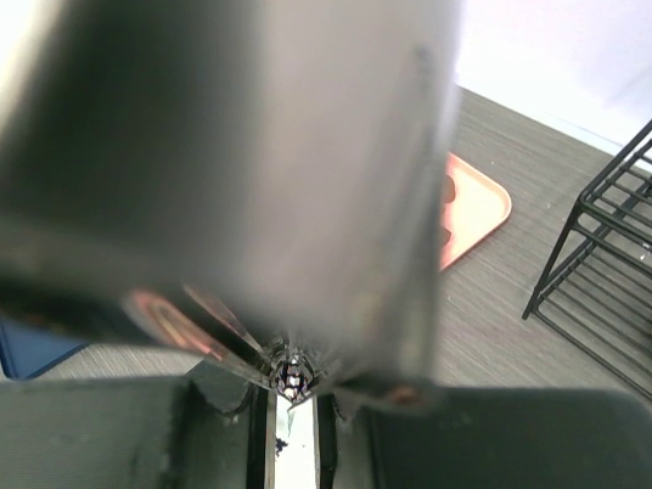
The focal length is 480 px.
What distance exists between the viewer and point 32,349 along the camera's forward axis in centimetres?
49.3

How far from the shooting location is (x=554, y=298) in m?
0.453

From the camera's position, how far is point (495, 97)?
627 millimetres

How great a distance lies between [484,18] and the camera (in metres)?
0.599

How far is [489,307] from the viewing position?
45.8 cm

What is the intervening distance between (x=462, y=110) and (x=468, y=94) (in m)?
0.033

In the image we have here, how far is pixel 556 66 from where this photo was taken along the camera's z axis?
1.860ft

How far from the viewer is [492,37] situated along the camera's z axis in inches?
23.84

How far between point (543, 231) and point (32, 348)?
1.820 ft

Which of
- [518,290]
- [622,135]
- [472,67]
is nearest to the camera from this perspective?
[518,290]

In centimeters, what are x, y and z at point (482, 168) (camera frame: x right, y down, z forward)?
(18.1, -8.8, 56.1)

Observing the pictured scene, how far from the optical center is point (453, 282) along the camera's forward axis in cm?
47.9

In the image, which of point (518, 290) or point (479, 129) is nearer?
point (518, 290)

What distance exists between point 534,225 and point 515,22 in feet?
0.822

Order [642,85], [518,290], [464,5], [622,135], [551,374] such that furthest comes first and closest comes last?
[464,5] > [622,135] > [642,85] > [518,290] > [551,374]

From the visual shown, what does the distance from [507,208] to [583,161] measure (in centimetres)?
11.3

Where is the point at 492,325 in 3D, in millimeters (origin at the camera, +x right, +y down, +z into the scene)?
(154, 76, 447)

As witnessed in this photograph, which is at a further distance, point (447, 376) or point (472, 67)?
point (472, 67)

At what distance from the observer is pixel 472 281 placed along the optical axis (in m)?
0.476

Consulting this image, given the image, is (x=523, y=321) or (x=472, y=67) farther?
(x=472, y=67)

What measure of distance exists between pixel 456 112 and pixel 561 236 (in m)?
0.315

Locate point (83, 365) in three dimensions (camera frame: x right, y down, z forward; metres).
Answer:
(-0.250, 0.125, 0.475)

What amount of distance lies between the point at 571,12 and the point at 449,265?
301 millimetres
